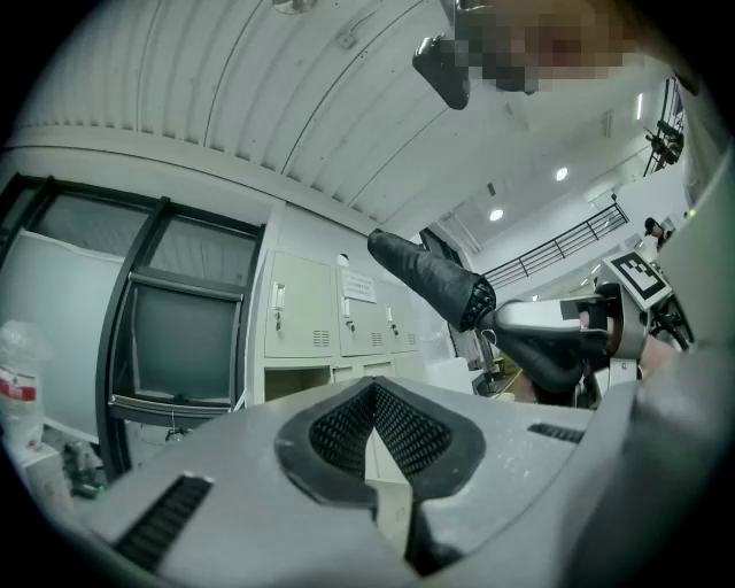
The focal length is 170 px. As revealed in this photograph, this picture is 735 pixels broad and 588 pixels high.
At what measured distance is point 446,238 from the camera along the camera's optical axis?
5.179m

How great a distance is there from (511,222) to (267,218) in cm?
736.2

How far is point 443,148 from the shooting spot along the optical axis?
120.9 cm

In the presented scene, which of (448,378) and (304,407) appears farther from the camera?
(448,378)

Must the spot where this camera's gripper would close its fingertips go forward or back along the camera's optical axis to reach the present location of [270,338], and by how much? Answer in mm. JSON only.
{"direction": "forward", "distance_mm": 414}

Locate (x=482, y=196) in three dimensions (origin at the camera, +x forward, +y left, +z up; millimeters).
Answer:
(4134, -3323, 2781)

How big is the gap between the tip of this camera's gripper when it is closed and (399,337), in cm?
86.6

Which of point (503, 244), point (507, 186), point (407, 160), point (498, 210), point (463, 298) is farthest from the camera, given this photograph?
point (503, 244)

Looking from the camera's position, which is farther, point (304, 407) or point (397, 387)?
point (397, 387)

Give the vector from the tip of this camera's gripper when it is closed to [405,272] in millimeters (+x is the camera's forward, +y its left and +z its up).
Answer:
(128, -44, 81)

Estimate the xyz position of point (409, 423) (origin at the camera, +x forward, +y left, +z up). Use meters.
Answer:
(0.068, -0.019, -0.060)

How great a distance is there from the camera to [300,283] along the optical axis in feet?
2.220

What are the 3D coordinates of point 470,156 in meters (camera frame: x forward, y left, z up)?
(1.212, -0.931, 1.245)

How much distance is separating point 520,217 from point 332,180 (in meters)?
6.885

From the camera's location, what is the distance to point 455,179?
1.389m

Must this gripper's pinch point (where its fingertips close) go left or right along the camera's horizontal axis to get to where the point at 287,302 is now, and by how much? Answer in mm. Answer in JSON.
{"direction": "left", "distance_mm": 310}

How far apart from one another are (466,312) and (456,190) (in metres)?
1.730

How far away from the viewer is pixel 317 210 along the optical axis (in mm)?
1490

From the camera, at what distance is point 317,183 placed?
1454mm

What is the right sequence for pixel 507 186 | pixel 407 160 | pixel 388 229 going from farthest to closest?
1. pixel 507 186
2. pixel 388 229
3. pixel 407 160

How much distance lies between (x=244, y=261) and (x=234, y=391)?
40.42 inches

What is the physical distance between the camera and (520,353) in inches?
4.77

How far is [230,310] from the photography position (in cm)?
105.9

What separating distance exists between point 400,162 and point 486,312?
170.9 cm

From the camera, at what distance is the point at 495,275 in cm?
560.5

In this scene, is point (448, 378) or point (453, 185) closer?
point (448, 378)

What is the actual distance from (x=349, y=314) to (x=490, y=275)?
6.883 m
